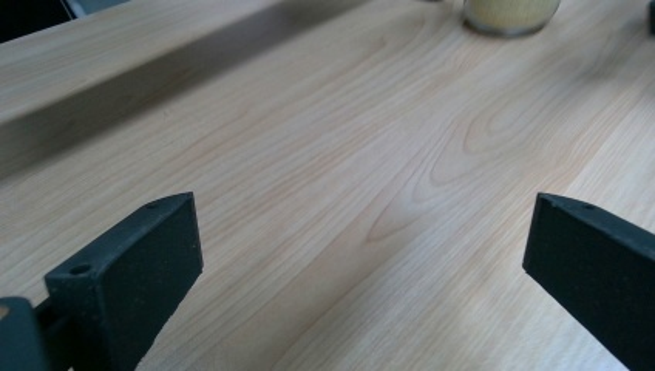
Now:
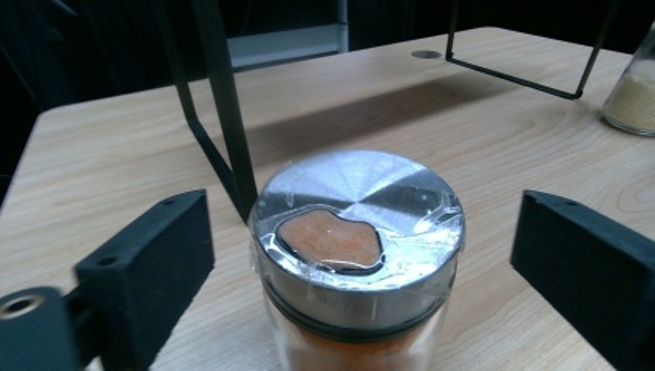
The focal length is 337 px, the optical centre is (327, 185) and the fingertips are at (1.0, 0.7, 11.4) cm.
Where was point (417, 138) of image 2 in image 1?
[232, 92]
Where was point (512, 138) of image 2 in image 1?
[353, 69]
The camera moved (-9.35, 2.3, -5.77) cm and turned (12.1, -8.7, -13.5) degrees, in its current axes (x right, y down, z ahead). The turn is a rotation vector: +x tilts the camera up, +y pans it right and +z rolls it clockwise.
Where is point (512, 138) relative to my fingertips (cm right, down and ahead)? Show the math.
In image 1: (353, 69)
Lens distortion: small
Without the rotation = (353, 69) rotated by (-12.1, 8.7, 13.5) degrees = (421, 157)
Disparity in x = 421 - 512 = -91 px
Pixels from centre = 421 - 327 = 94 px
Depth = (focal length * move right - pixels from centre * move ahead) / disparity = (337 * (-9.35) - 94 * (-5.77)) / (-91) = (-3150.95 - (-542.38)) / (-91) = -2608.57 / (-91) = 28.7 cm
Right of the camera: about 15.9 cm
Down from the camera: about -4.1 cm
Offset = (right, down, depth) - fingertips = (15.9, -4.1, 28.7) - (1.0, 0.7, 11.4) = (14.9, -4.8, 17.3) cm
Between the fingers? no
